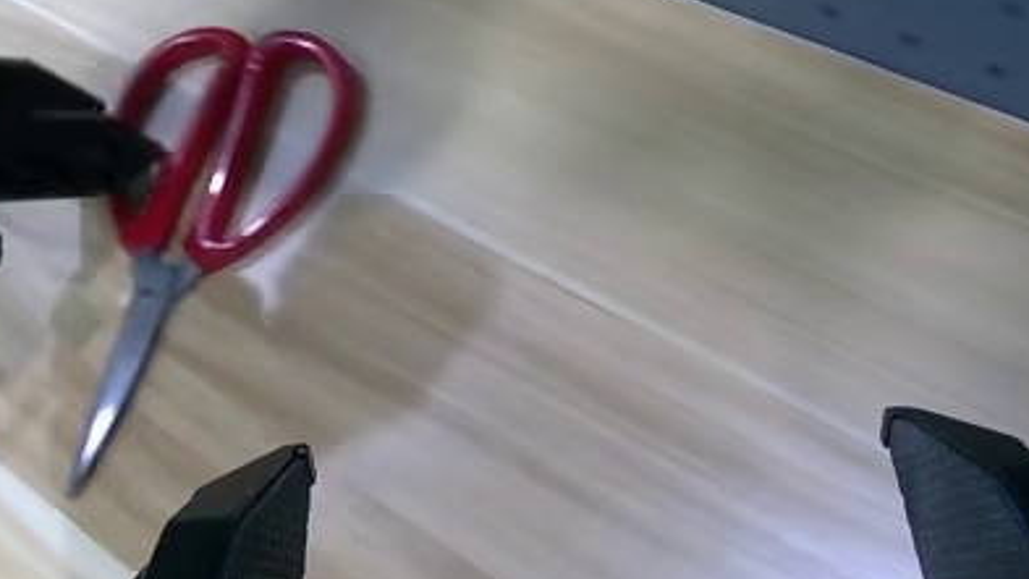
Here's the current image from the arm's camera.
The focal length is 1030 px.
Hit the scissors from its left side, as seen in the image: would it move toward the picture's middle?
yes
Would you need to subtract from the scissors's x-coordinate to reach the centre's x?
no
